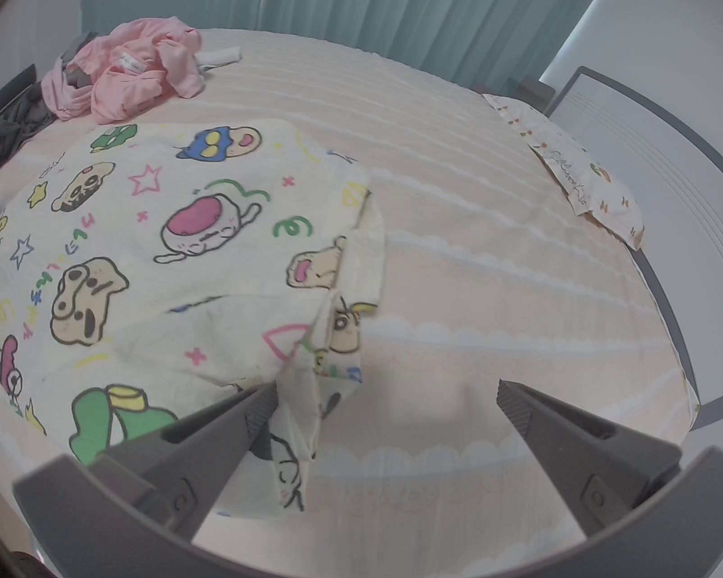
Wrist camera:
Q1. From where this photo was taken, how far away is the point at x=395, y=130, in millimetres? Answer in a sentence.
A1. Seen from the camera, the point at x=395, y=130 lies at a depth of 286 millimetres.

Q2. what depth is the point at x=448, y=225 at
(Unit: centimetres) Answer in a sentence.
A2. From where the picture was taken, the point at x=448, y=225 is about 20.5 centimetres away.

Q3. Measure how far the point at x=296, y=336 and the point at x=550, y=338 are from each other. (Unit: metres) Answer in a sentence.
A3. The real-world distance between the point at x=296, y=336 and the point at x=550, y=338 is approximately 0.212 metres.

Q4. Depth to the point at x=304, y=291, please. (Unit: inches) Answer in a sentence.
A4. The camera sees the point at x=304, y=291 at a depth of 4.5 inches.

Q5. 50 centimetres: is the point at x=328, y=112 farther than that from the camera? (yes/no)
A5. no

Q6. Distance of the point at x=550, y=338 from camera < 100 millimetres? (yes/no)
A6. no

